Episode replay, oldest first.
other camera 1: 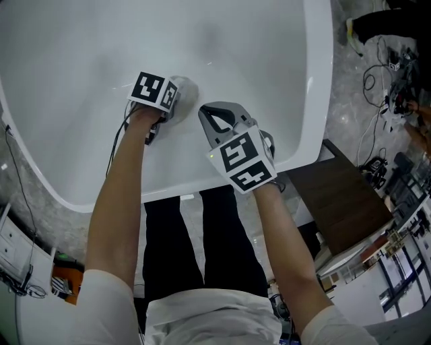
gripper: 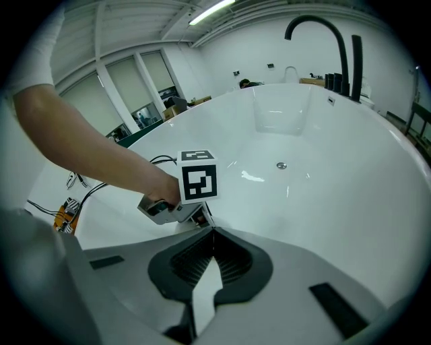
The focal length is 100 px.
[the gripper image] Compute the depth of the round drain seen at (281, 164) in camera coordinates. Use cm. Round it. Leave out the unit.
59
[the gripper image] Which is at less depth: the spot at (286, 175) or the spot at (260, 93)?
spot at (286, 175)
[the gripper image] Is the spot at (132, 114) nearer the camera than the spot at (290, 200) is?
No
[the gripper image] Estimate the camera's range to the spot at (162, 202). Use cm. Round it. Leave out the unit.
18
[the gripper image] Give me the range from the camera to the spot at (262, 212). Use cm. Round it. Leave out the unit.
44
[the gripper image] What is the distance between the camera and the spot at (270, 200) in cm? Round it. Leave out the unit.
46
